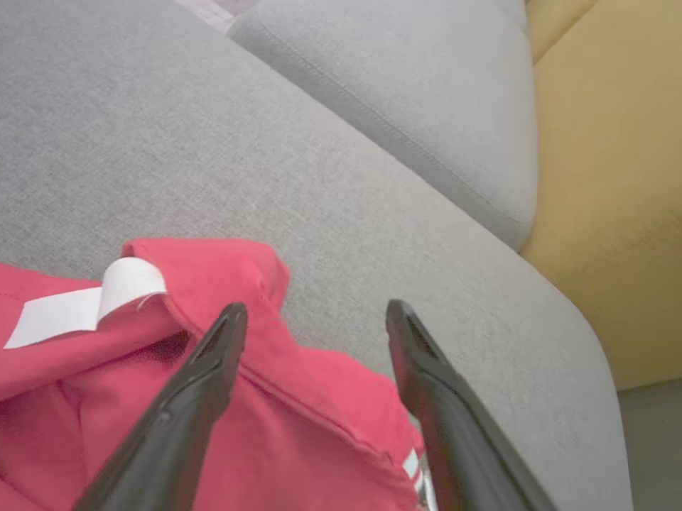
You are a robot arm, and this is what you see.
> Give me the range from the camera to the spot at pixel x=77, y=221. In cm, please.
17.5
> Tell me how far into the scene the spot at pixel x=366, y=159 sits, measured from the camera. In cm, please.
35.8
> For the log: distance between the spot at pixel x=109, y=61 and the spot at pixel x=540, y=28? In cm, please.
167.6
